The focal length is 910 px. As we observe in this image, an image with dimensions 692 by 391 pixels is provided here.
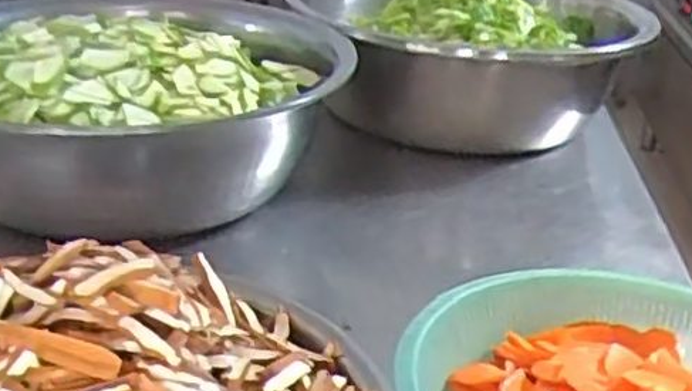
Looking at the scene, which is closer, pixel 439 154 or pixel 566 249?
pixel 566 249

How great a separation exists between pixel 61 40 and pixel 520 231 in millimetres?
588

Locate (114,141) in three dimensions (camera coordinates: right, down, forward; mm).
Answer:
(-216, -50, 838)

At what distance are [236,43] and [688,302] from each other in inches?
25.31

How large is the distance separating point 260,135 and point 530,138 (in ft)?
1.774

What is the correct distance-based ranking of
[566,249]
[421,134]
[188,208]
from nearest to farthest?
[188,208] → [566,249] → [421,134]

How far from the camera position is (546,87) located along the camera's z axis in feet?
4.242

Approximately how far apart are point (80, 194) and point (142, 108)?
0.385ft

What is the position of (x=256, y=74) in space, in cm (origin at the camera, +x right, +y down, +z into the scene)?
(-11.1, -14.9, 112.0)

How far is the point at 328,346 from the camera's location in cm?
63.4

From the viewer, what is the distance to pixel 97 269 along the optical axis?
49.5 centimetres

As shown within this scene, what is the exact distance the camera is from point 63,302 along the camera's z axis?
1.552 feet

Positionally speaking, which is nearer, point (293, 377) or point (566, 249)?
point (293, 377)

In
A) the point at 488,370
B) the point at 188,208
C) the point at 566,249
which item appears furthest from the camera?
the point at 566,249

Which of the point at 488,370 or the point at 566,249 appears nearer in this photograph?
the point at 488,370

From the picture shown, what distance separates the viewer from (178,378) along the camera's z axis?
46.7 centimetres

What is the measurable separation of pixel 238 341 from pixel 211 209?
1.424ft

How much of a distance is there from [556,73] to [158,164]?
0.624 metres

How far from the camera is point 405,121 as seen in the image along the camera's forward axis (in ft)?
4.268

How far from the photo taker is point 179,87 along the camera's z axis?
1001mm

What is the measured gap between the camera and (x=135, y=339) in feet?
1.549

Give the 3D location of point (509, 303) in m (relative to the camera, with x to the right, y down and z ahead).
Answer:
(0.131, 0.087, 0.745)

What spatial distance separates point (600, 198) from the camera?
48.17 inches
